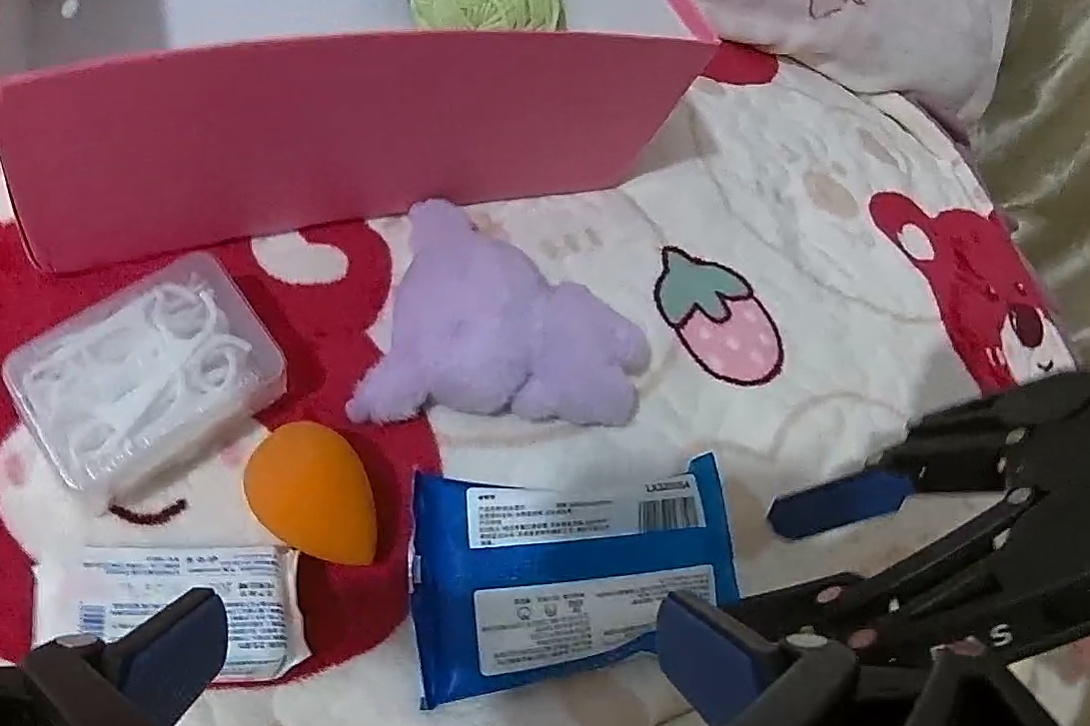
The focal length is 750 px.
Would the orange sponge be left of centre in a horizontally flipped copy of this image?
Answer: No
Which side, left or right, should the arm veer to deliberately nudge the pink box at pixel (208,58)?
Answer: Left
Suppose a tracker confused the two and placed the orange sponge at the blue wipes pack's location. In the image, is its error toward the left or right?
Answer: Right
